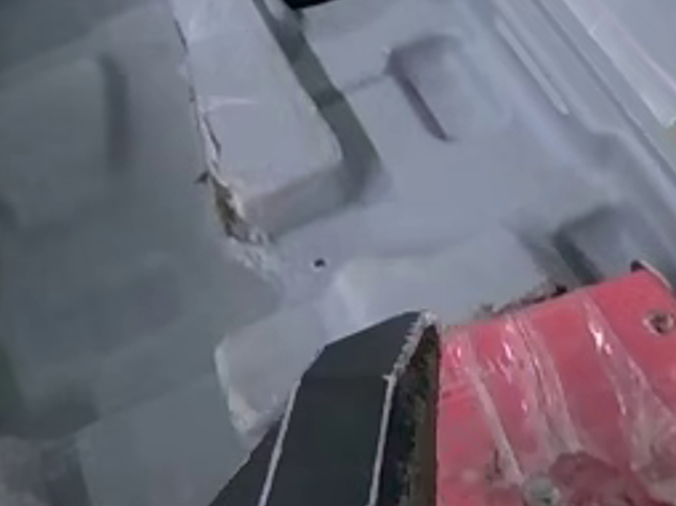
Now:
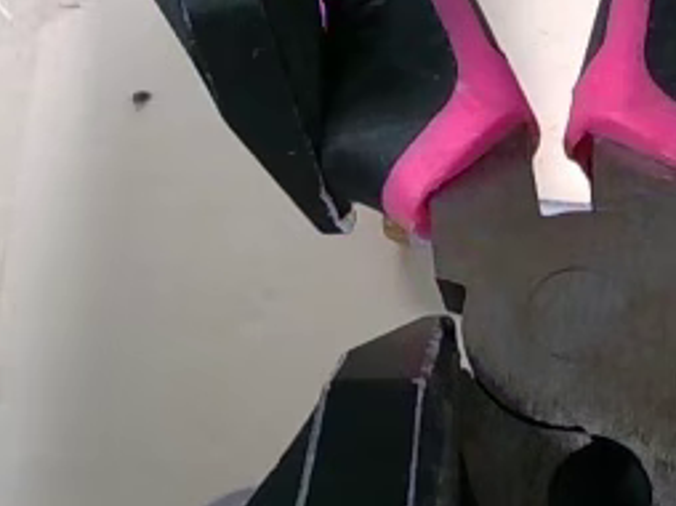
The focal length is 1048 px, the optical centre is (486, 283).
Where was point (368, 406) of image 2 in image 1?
on the gripper
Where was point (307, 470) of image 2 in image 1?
on the gripper
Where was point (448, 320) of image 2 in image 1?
on the gripper
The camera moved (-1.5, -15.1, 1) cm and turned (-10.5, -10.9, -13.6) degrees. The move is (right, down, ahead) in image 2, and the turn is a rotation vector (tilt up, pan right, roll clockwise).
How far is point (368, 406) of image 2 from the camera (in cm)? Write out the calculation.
Match in image 1: it moves with the camera, so can't triangulate
Depth ≈ 7.5 cm
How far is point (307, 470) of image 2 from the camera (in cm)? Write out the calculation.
Match in image 1: it moves with the camera, so can't triangulate
Depth ≈ 7.0 cm
